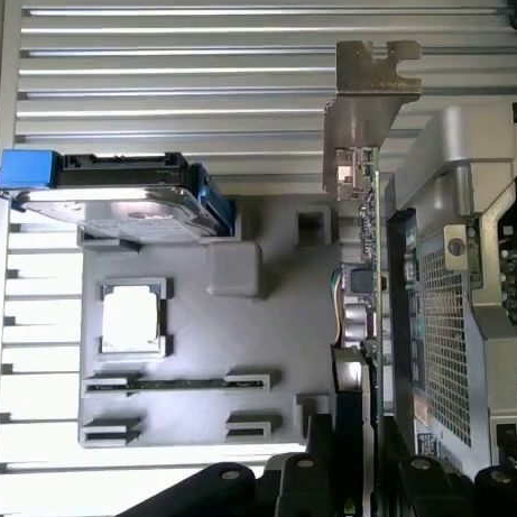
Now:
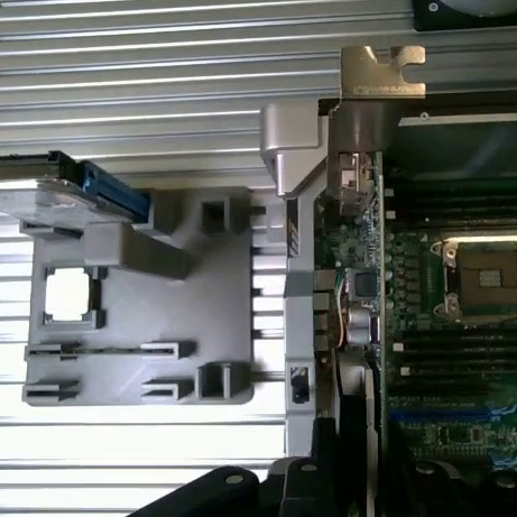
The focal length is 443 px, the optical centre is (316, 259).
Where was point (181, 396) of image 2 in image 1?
[272, 435]
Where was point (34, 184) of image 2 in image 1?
[142, 193]
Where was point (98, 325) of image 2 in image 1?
[166, 353]
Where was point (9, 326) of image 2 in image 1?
[53, 354]
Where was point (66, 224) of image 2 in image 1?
[132, 236]
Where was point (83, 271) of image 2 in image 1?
[149, 290]
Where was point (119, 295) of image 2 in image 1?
[188, 317]
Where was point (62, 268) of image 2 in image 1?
[122, 286]
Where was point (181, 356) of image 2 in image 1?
[271, 389]
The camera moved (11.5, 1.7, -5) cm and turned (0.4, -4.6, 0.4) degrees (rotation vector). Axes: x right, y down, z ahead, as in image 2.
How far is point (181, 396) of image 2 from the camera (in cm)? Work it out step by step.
Same point in image 1: (272, 435)
Lens distortion: small
Without the rotation = (272, 435) rotated by (-0.4, 4.6, -0.4) degrees = (309, 438)
Disparity in x = 309 - 181 = 128 px
Pixels from centre = 309 - 316 = -7 px
Depth = (focal length · move right - pixels from centre · move ahead) / disparity = (443 · 11.5 - (-7) · (-5)) / 128 = (5094.5 - 35) / 128 = 5059.5 / 128 = 39.5 cm
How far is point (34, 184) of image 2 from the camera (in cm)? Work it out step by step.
Same point in image 1: (142, 193)
Lens distortion: small
Without the rotation = (142, 193) rotated by (-0.4, 4.6, -0.4) degrees = (182, 199)
Disparity in x = 182 - 34 = 148 px
Pixels from centre = 182 - 316 = -134 px
Depth = (focal length · move right - pixels from centre · move ahead) / disparity = (443 · 11.5 - (-134) · (-5)) / 148 = (5094.5 - 670) / 148 = 4424.5 / 148 = 29.9 cm
